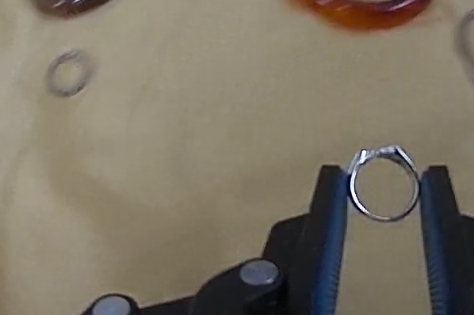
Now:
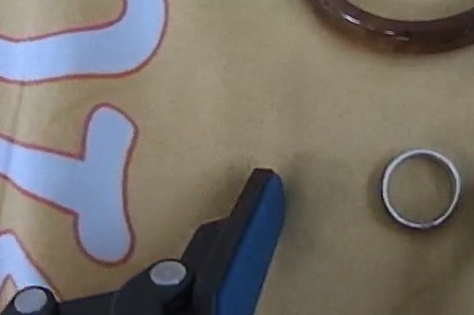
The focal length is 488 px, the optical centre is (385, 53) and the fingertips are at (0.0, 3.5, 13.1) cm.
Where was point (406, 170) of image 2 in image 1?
[62, 66]
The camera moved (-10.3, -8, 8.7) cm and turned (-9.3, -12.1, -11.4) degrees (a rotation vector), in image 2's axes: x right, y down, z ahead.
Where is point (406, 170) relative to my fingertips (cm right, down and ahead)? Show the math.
Match in image 1: (62, 66)
Lens distortion: large, but it mostly cancels out here
Corrected for the turn = (62, 66) rotated by (9.3, 12.1, 11.4) degrees = (200, -60)
Disparity in y = -60 - 170 = -230 px
Pixels from centre = -60 - 53 = -113 px
Depth = (focal length * move down - pixels from centre * move ahead) / disparity = (488 * (-8) - (-113) * 8.7) / (-230) = (-3904 - (-983.1)) / (-230) = -2920.9 / (-230) = 12.7 cm
Right of the camera = (x - centre x) * depth / focal length = (406 - 385) * 12.7 / 488 = 0.5 cm
Down from the camera = (y - centre y) * depth / focal length = (170 - 53) * 12.7 / 488 = 3.0 cm
Offset = (right, down, depth) - fingertips = (0.5, 3.0, 12.7) - (0.0, 3.5, 13.1) = (0.5, -0.5, -0.4) cm
Between the fingers? yes
